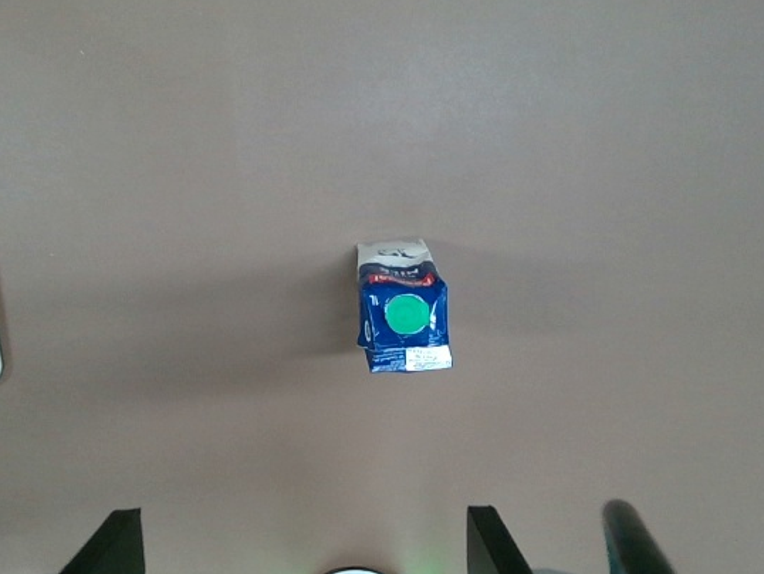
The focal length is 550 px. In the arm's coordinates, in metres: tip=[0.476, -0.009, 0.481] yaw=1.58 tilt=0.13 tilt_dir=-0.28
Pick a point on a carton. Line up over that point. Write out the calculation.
Carton: at (405, 324)
Spot straight below the gripper: (343, 267)
Offset right in the image ≈ 0.054 m
Offset up in the image ≈ -0.012 m
Image right, in the arm's axes = (cos(yaw), sin(yaw)) = (cos(1.58), sin(1.58)) = (-0.009, 1.000)
Image up, in the arm's axes = (-sin(yaw), cos(yaw)) = (-1.000, -0.009)
Move = offset right × image right + offset up × image up = 0.054 × (-0.009, 1.000) + (-0.012) × (-1.000, -0.009) = (0.012, 0.054) m
Target = tip + move = (0.476, -0.009) + (0.012, 0.054) = (0.488, 0.045) m
Distance to move = √(0.012² + 0.054²) = 0.055 m
Lined up before moving (within 0.02 m)? 0.055 ≥ 0.02, so no
